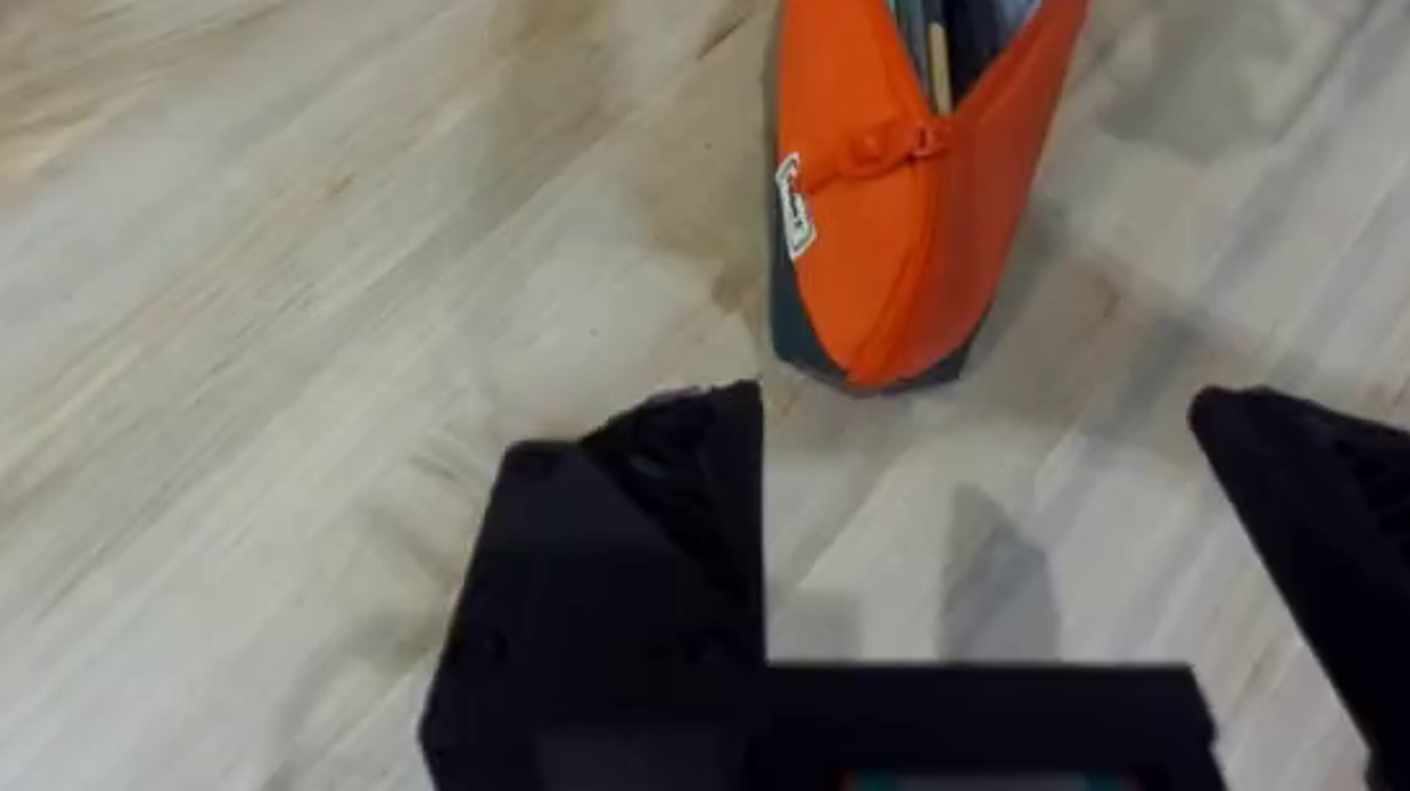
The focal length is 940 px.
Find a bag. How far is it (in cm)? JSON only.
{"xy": [903, 176], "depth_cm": 31.5}
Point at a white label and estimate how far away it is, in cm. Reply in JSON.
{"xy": [792, 207], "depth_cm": 35.7}
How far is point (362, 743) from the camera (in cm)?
30.9
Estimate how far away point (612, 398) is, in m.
0.362
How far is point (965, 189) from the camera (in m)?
0.325
